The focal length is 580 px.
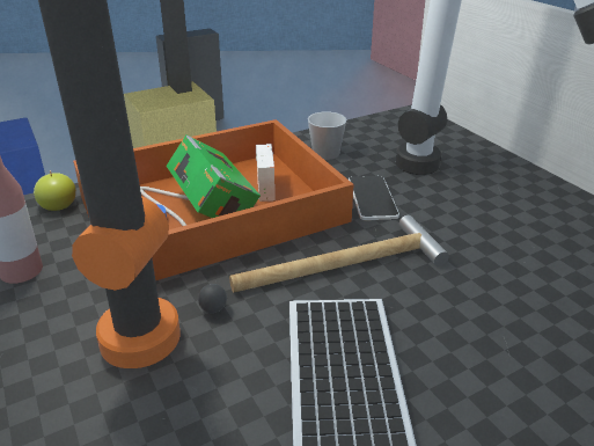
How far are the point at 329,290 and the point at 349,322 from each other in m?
0.089

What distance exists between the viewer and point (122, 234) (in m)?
0.635

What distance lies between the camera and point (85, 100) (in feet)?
1.811

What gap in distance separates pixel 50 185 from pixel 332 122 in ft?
1.848

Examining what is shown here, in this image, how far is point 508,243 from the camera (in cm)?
94.6

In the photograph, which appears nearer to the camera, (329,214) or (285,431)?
(285,431)

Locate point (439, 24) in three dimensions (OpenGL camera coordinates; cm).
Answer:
(24.8, 34.5, -97.8)

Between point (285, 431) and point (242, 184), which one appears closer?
point (285, 431)

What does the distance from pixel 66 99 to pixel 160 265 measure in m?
0.354

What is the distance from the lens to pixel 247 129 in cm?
114.5

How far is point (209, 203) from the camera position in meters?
0.913

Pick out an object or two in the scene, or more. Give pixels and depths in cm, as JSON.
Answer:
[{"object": "phone", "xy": [373, 198], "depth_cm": 104.7}, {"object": "bottle", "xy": [4, 212], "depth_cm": 80.0}, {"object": "box", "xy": [265, 173], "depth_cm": 101.7}, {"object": "cup", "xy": [324, 136], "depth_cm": 115.2}]

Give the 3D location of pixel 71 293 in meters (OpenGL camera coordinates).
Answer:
(-0.326, -0.101, -0.846)

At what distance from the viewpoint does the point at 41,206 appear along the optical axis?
1040mm

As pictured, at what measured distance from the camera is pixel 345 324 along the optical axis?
76.8 centimetres

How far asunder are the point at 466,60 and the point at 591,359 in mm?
745

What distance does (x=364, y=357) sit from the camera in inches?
28.42
